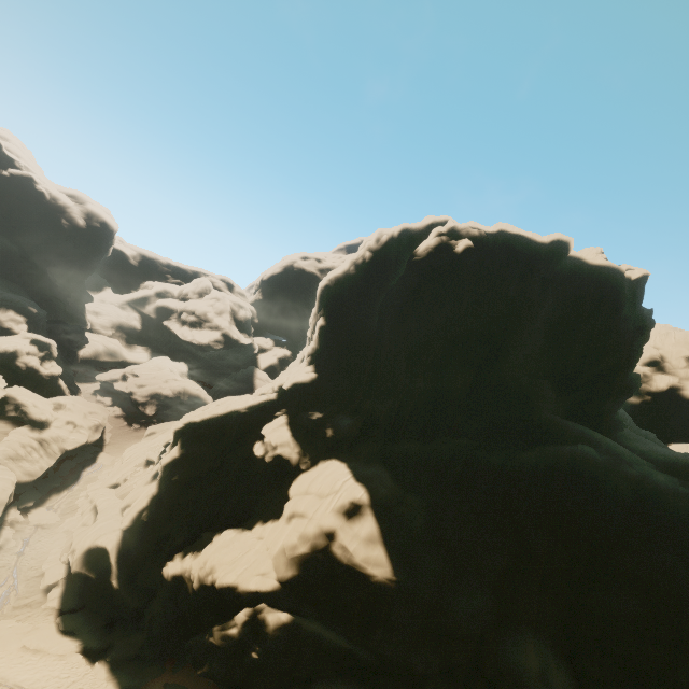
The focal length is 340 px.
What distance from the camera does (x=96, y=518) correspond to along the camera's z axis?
109 feet

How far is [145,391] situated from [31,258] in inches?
1220

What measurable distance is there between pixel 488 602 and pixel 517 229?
30.3m

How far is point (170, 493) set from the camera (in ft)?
99.3

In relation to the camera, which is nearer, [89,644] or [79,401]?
[89,644]

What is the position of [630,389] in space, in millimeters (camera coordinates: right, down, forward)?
(28598, 4470, 34469)

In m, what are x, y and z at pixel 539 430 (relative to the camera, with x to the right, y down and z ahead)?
(18.01, 7.89, 31.75)

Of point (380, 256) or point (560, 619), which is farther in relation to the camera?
point (380, 256)

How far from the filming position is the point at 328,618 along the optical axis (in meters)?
23.2

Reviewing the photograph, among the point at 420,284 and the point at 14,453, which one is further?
the point at 14,453

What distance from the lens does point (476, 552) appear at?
2503cm

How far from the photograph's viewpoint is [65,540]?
111 feet

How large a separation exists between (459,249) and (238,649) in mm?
32857

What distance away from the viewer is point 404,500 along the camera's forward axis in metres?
26.6

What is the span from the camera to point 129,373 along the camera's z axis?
6581 cm

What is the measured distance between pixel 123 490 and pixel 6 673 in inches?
621

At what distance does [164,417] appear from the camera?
62.5 m

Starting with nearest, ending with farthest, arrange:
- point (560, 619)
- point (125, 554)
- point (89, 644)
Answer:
point (560, 619) → point (89, 644) → point (125, 554)

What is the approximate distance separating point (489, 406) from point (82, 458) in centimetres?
5087

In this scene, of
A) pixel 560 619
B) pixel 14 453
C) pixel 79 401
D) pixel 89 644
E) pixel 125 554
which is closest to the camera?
pixel 560 619

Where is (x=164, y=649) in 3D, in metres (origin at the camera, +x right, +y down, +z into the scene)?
(-13.81, 23.38, 26.39)

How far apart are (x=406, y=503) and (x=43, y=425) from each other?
4386 cm

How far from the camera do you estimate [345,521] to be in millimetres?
24359
